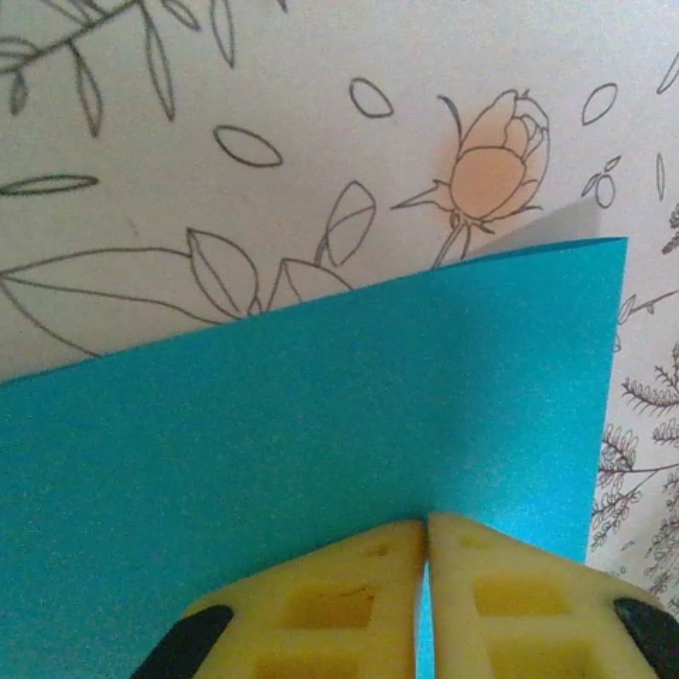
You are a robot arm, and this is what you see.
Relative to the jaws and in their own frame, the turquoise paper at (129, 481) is 3 centimetres left, 3 centimetres up and 2 centimetres back.
